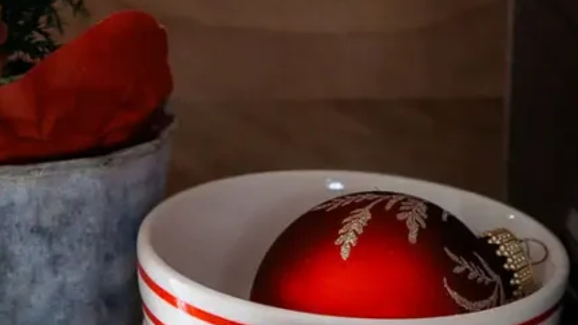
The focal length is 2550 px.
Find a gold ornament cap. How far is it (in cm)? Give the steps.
Pixel: (514, 261)
Edges: (498, 230), (530, 296)
Apparent span = √((530 - 498)² + (296 - 230)²) = 73 px
Physical span ≈ 2.0 cm
Distance = focal length · physical span / apparent span = 2550 · 2.0 / 73 = 69.9 cm
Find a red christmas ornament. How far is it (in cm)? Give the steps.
Pixel: (390, 261)
Edges: (264, 261), (529, 264)
Apparent span = √((529 - 264)² + (264 - 261)²) = 265 px
Physical span ≈ 7.3 cm
Distance = focal length · physical span / apparent span = 2550 · 7.3 / 265 = 70.2 cm
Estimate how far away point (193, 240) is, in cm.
76.0
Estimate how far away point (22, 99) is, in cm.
69.9
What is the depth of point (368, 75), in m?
0.846
